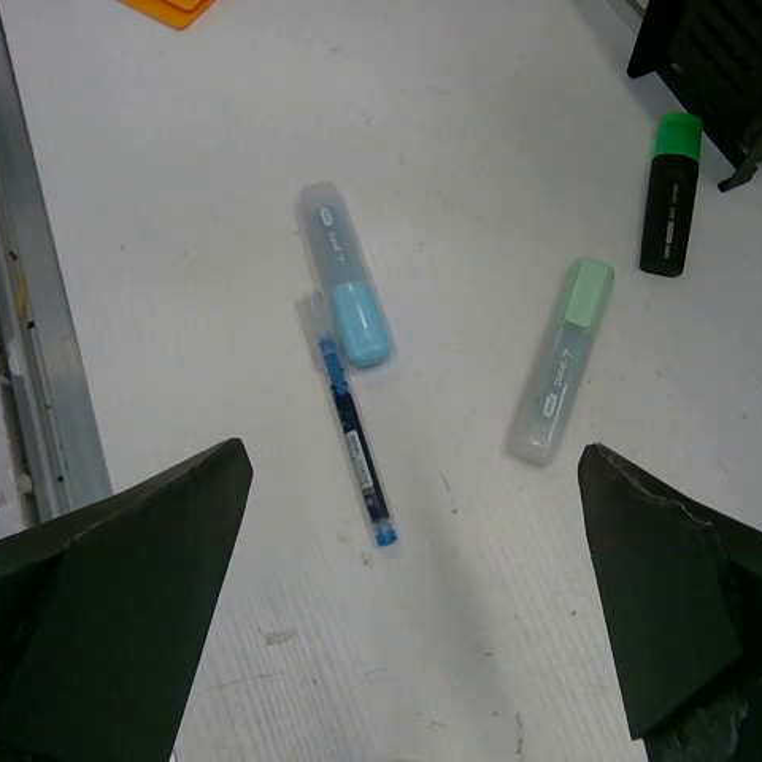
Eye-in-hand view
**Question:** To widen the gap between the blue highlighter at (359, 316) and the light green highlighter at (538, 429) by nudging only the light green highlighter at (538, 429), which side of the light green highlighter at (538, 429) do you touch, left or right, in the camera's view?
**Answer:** left

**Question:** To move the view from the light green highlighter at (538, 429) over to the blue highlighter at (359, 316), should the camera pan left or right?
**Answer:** left

